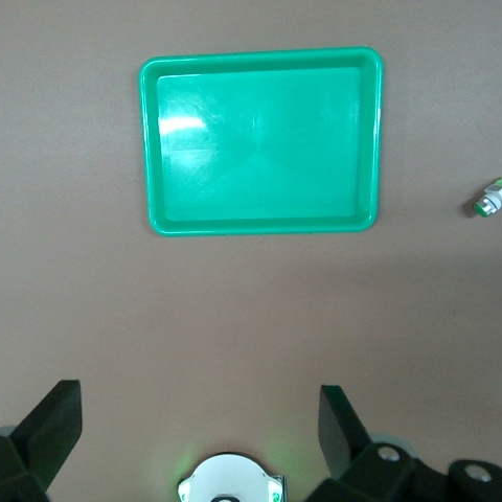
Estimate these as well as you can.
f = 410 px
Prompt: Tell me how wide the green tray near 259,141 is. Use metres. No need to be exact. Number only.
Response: 0.34

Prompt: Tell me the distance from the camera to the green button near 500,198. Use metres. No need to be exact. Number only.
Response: 0.57

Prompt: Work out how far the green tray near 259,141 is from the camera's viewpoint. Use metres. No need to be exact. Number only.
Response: 0.60

